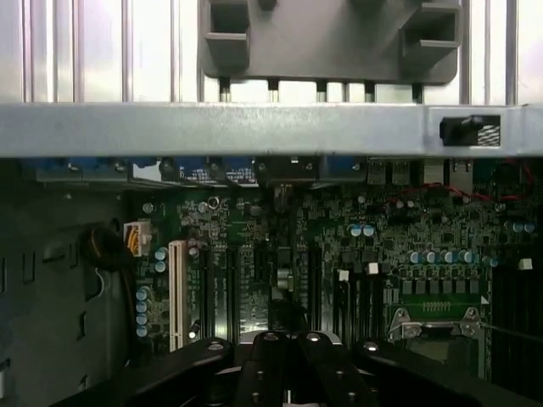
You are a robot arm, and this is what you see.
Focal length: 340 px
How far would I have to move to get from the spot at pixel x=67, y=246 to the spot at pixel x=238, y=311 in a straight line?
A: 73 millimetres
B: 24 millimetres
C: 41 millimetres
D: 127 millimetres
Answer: D
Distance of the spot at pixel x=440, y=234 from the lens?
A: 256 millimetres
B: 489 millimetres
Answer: A
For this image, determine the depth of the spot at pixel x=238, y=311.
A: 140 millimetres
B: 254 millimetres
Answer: B
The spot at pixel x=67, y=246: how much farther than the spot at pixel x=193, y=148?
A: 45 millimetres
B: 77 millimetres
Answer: B
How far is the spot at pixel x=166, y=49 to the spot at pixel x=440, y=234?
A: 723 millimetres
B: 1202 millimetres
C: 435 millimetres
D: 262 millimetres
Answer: D
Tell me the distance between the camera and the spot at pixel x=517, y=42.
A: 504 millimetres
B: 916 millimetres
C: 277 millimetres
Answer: C
